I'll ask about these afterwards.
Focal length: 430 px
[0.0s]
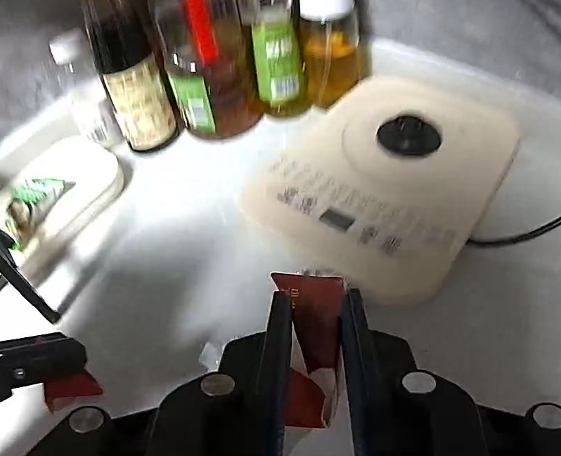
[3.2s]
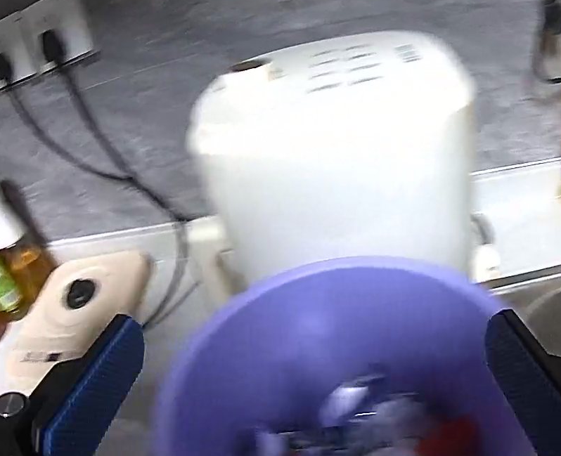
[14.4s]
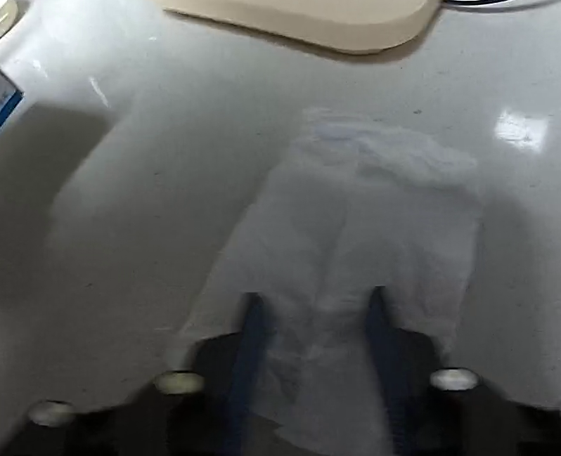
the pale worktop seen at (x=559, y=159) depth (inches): 6.0
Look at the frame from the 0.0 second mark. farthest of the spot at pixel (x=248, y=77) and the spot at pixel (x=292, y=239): spot at pixel (x=248, y=77)
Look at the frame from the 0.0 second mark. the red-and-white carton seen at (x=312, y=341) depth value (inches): 4.8
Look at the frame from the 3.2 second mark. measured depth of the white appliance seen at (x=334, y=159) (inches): 9.7
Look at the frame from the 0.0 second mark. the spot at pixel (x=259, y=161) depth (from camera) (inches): 16.1
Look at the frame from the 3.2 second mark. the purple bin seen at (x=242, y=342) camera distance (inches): 10.6
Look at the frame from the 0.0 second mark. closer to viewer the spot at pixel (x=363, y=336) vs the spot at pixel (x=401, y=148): spot at pixel (x=363, y=336)
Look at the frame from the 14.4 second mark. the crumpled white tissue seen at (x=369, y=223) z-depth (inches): 5.9
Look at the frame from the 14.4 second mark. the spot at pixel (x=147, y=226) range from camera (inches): 6.2
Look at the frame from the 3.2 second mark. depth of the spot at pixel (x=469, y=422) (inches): 9.9
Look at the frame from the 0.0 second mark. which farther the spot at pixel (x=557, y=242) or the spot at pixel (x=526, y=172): spot at pixel (x=526, y=172)
